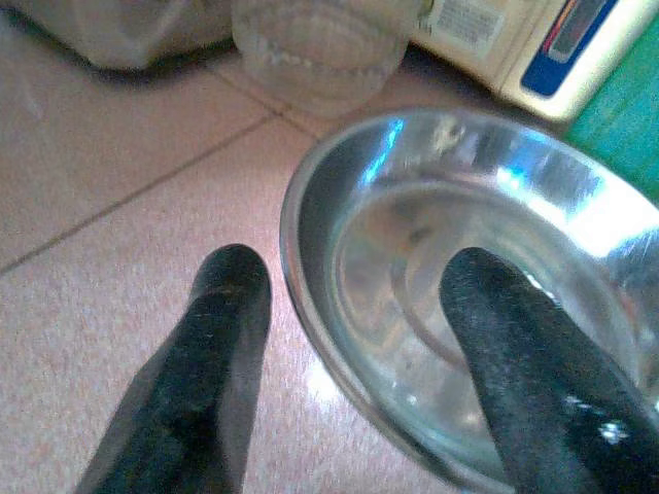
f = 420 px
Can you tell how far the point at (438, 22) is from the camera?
About 0.216 m.
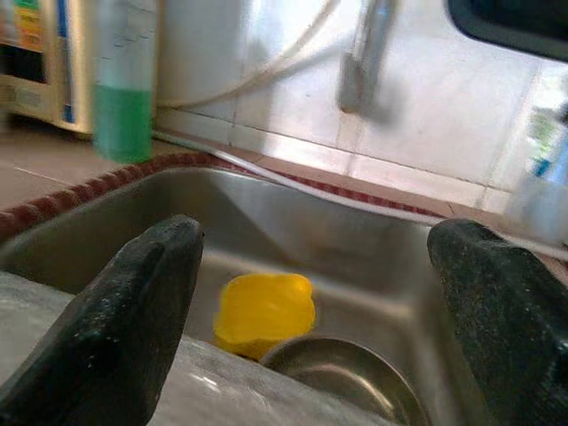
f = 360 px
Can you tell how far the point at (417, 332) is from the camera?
About 0.438 m.
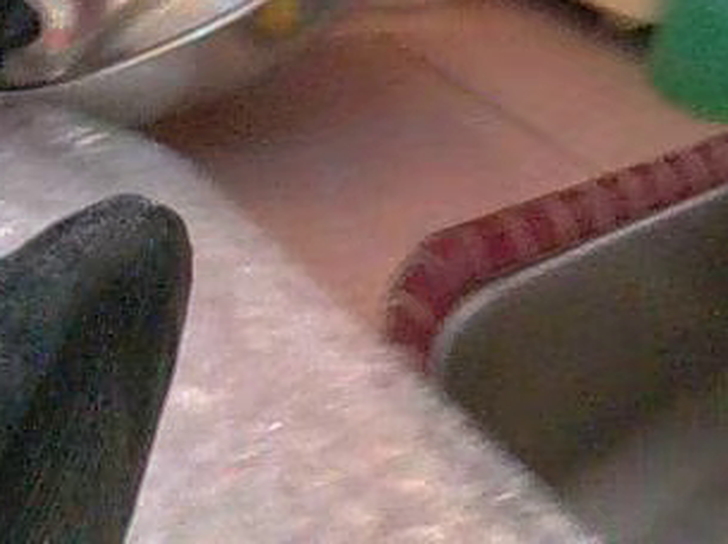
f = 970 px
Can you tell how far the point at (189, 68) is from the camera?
About 0.259 m.
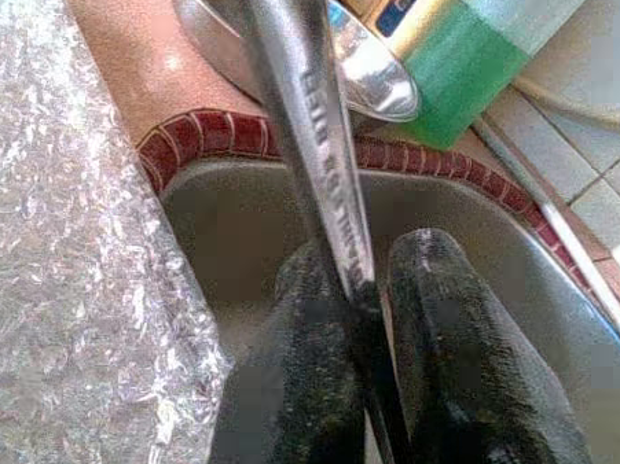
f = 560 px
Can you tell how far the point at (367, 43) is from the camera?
About 0.347 m.
